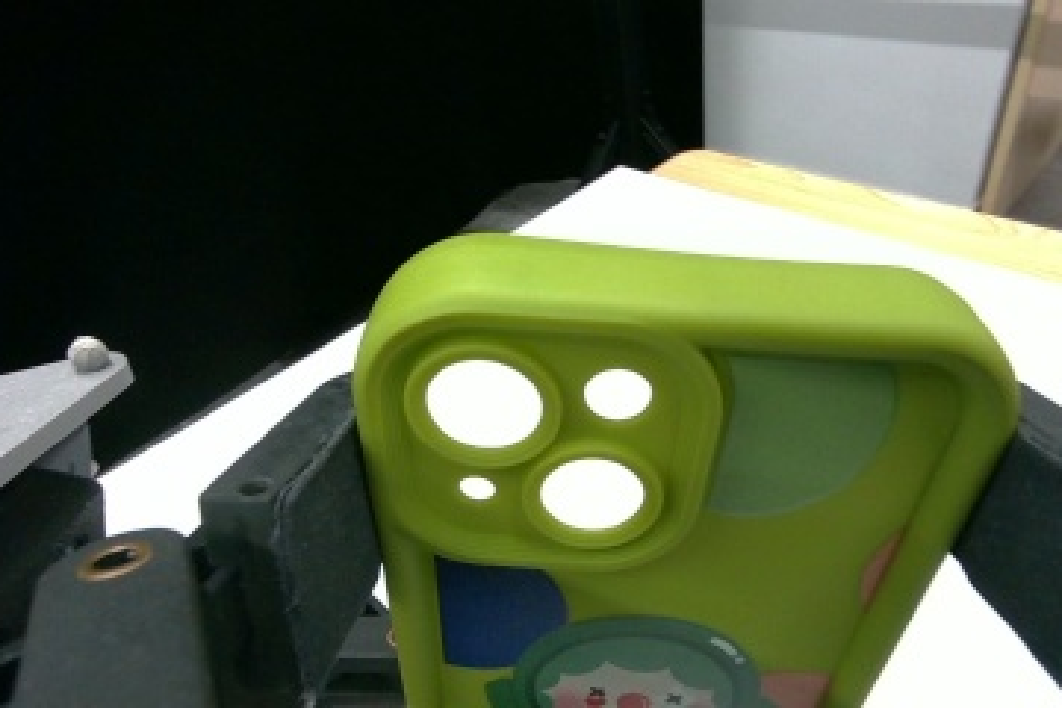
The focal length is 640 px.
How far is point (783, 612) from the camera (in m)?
0.09
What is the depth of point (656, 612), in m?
0.09
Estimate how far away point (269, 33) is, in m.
0.97
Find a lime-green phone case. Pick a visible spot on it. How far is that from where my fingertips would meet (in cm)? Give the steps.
Where the fingertips would meet: at (653, 390), depth ≈ 11.2 cm
Lime-green phone case: at (685, 435), depth ≈ 7.4 cm
Ahead = object depth - fingertip depth = 7.4 - 11.2 = -3.8 cm
Right of the fingertips ≈ 0.1 cm
Down from the fingertips ≈ 0.3 cm
Straight-line distance = √(ahead² + right² + down²) = √((-3.8)² + 0.1² + 0.3²) = 3.8 cm
